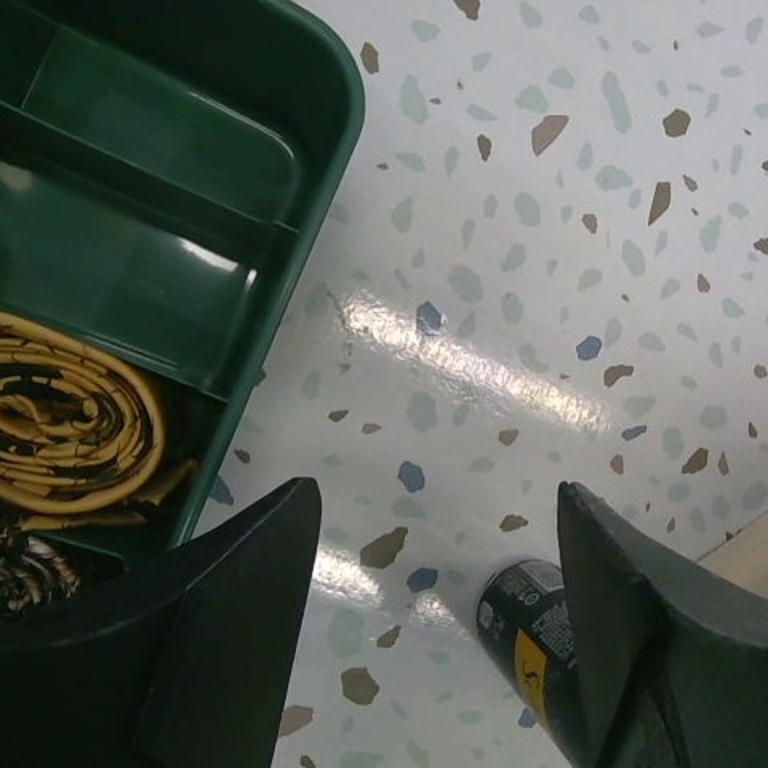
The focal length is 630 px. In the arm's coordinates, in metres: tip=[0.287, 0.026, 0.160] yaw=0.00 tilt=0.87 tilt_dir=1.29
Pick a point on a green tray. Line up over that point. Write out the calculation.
Green tray: pixel (149, 151)
Going straight down, the gripper lands at: (346, 435)
Offset right in the image ≈ -0.083 m
Offset up in the image ≈ 0.119 m
Image right, in the arm's axes = (cos(yaw), sin(yaw)) = (cos(0.00), sin(0.00)) = (1.000, 0.000)
Image up, in the arm's axes = (-sin(yaw), cos(yaw)) = (0.000, 1.000)
Move = offset right × image right + offset up × image up = -0.083 × (1.000, 0.000) + 0.119 × (0.000, 1.000) = (-0.083, 0.119) m
Goal = tip + move = (0.287, 0.026) + (-0.083, 0.119) = (0.204, 0.145) m
Length of the move = √((-0.083)² + 0.119²) = 0.145 m
Already lined up (within 0.02 m)? 0.145 ≥ 0.02, so no
